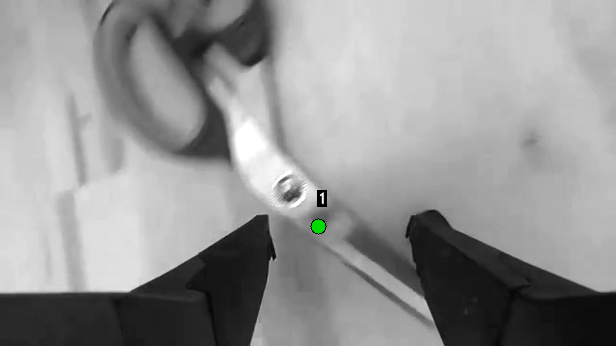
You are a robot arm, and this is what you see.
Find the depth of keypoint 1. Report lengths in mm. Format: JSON {"result_mm": 109}
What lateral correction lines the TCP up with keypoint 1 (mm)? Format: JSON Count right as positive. {"right_mm": -9}
